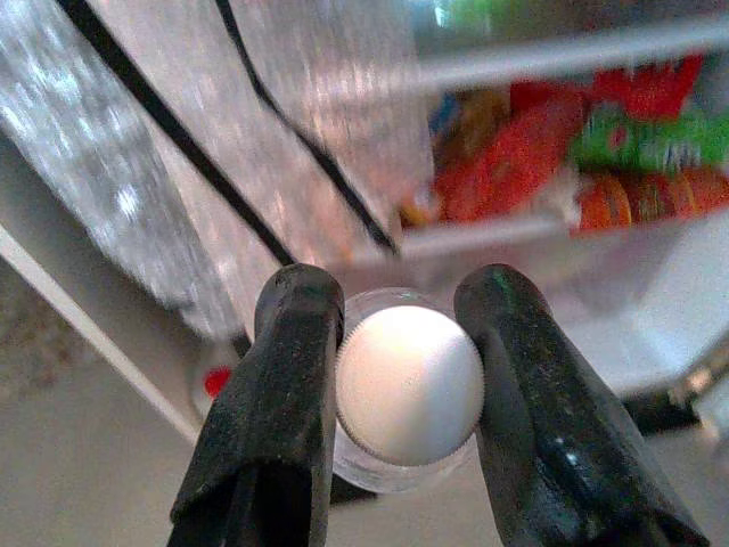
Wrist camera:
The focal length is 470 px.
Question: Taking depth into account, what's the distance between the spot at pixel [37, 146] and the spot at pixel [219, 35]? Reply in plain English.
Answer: In the real scene, the spot at pixel [37, 146] and the spot at pixel [219, 35] are separated by 105 millimeters, point to point.

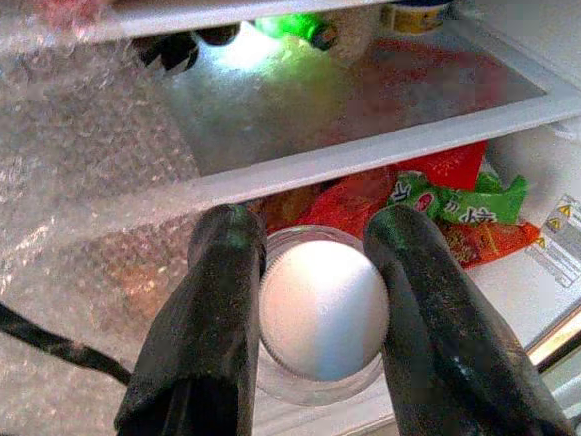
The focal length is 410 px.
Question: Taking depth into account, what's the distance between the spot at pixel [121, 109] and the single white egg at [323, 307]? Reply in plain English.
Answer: In the real scene, the spot at pixel [121, 109] and the single white egg at [323, 307] are separated by 161 millimeters, point to point.

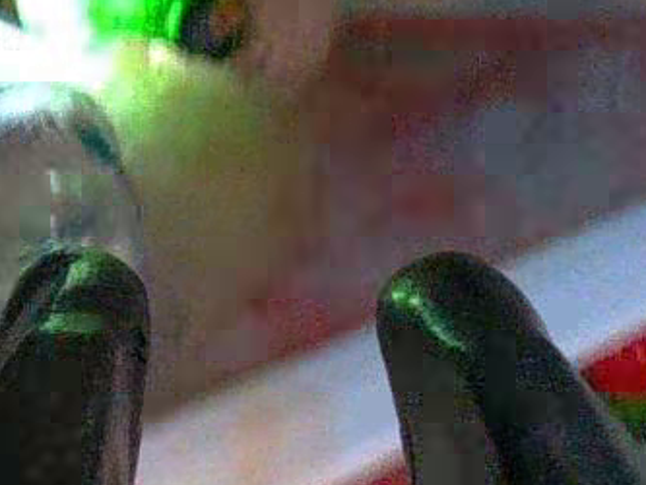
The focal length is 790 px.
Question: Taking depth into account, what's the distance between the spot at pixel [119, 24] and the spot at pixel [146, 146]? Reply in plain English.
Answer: In the real scene, the spot at pixel [119, 24] and the spot at pixel [146, 146] are separated by 87 millimeters, point to point.

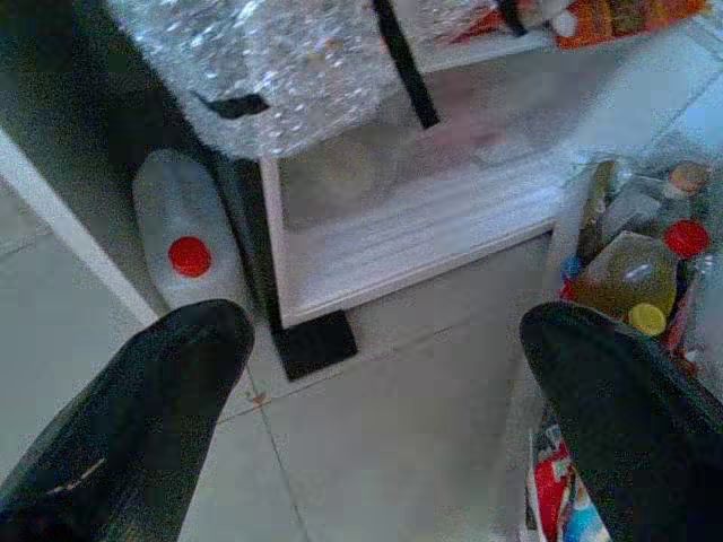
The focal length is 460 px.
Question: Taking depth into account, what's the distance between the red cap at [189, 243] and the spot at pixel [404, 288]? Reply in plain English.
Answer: In the real scene, the red cap at [189, 243] and the spot at pixel [404, 288] are separated by 324 millimeters, point to point.

